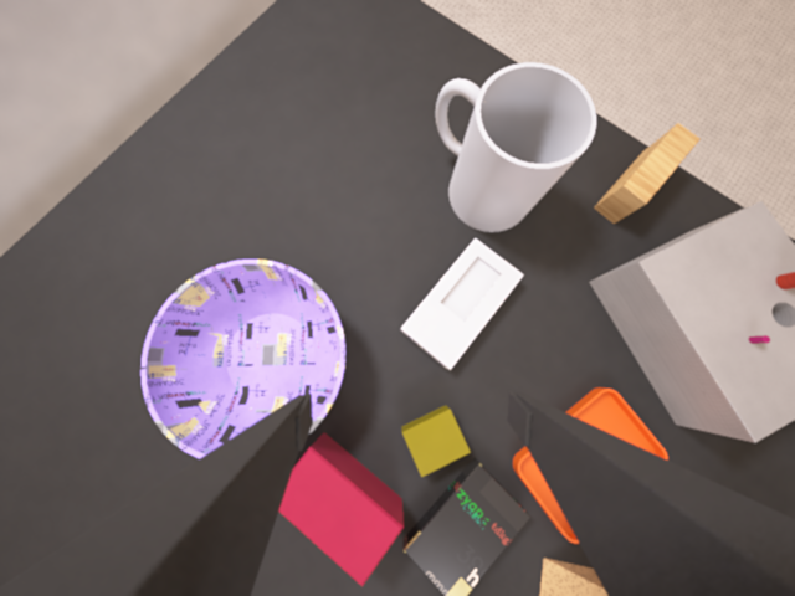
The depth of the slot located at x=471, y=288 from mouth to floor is 6 millimeters.
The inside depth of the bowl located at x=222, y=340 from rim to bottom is 50 millimeters.
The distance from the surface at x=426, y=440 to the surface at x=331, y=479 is 75 millimeters.
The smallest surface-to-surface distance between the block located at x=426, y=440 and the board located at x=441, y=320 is 30 millimeters.
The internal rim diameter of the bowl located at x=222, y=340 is 136 millimeters.
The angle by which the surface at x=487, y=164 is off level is 90°.
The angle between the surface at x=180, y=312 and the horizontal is 73°.
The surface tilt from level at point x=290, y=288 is 58°.
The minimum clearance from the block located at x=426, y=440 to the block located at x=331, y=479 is 27 millimeters.
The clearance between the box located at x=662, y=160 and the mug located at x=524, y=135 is 61 millimeters.
